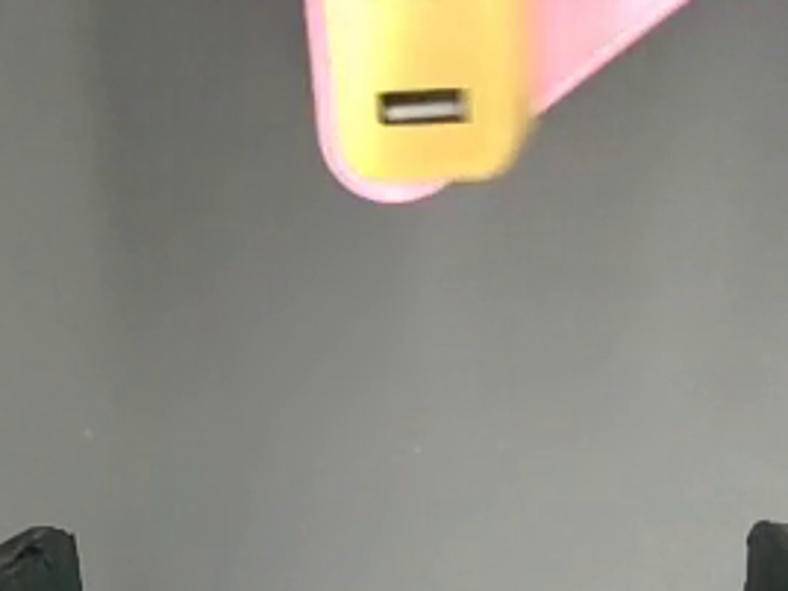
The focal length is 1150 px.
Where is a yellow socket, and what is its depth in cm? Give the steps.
Position in the image: (421, 30)
Opposite edges: (328, 46), (528, 38)
Size in pixels = √((528 - 328)² + (46 - 38)²) = 200 px
Real size ≈ 3.0 cm
Distance = focal length · real size / size in pixels = 1150 · 3.0 / 200 = 17.2 cm
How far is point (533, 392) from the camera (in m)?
0.27
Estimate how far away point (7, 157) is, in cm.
26.1
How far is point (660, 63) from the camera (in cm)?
24.7
